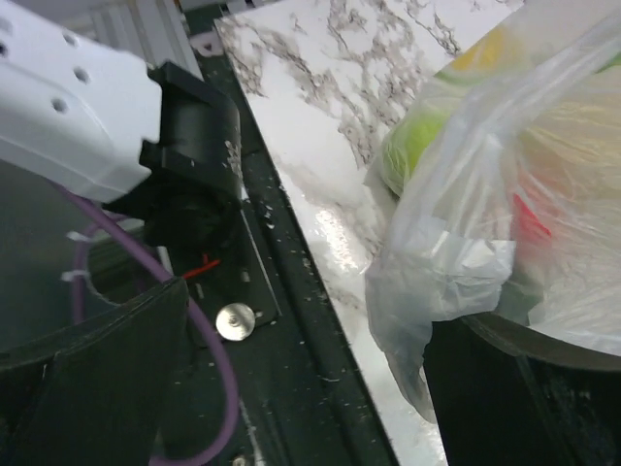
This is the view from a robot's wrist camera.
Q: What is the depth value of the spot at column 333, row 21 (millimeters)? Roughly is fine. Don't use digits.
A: four hundred ten millimetres
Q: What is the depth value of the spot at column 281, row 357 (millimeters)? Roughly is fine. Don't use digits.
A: two hundred ninety-eight millimetres
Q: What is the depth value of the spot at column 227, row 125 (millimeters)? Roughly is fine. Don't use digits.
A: two hundred twenty-three millimetres
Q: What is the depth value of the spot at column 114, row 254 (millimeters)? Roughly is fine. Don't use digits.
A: three hundred twenty-two millimetres
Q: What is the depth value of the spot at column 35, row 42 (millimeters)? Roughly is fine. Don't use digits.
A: one hundred fifty-one millimetres
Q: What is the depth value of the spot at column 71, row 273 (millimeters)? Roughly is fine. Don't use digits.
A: three hundred fifteen millimetres
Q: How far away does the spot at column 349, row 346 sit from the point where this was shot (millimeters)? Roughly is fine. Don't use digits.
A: three hundred one millimetres
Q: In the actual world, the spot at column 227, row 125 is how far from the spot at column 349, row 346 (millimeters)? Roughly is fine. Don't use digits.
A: one hundred eighty-eight millimetres
